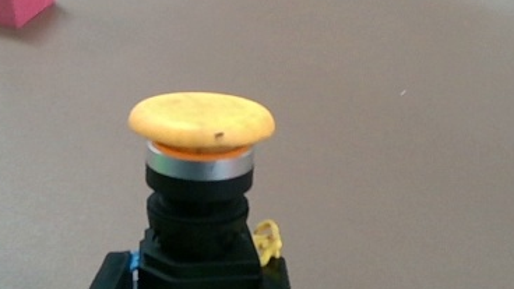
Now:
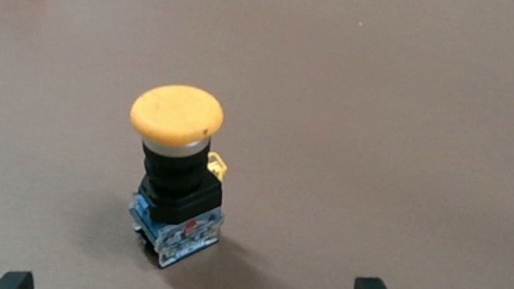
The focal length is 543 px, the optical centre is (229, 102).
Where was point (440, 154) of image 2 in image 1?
out of view
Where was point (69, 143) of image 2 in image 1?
[32, 264]
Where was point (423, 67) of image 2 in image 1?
[477, 163]
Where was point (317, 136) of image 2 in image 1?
[336, 268]
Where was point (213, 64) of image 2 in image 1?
hidden
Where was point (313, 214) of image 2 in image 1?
out of view
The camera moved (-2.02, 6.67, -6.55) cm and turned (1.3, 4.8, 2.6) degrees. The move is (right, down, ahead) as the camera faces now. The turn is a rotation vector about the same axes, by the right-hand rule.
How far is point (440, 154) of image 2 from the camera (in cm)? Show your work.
Match in image 1: out of view, so can't triangulate
Depth by eye ~ 32.8 cm
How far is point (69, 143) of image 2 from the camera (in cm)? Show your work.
Match in image 1: (32, 264)
Lens distortion: small
Corrected for the turn = (32, 264) rotated by (-1.3, -4.8, -2.6) degrees = (-15, 294)
Parallax in y = 294 - 143 = 151 px
Pixels from centre = 294 - 102 = 192 px
Depth = (focal length * move down - pixels from centre * move ahead) / parallax = (543 * 6.67 - 192 * (-6.55)) / 151 = (3621.81 - (-1257.6)) / 151 = 4879.41 / 151 = 32.3 cm
